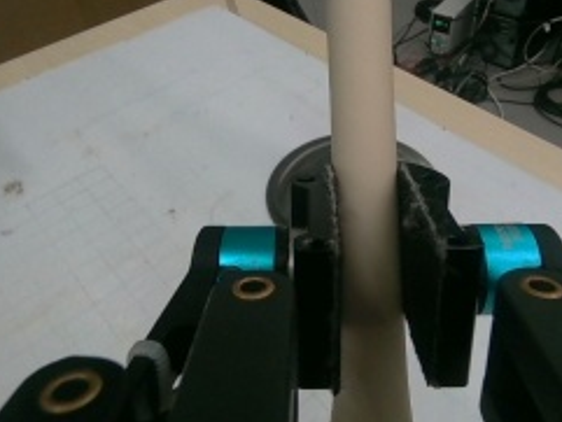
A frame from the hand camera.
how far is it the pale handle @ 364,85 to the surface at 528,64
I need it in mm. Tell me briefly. A string stretched from the pale handle @ 364,85 to the surface at 528,64 would measure 1745 mm.
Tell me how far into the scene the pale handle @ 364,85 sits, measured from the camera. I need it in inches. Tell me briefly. The estimated depth of the pale handle @ 364,85 from the camera is 3.8 in.
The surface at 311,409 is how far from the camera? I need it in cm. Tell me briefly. The surface at 311,409 has a depth from the camera of 30.8 cm.
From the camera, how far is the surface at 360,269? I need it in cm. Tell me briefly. The camera sees the surface at 360,269 at a depth of 9.9 cm.
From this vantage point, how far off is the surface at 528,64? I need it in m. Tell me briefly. Measured from the camera, the surface at 528,64 is 1.584 m away.
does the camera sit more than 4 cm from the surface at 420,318 Yes
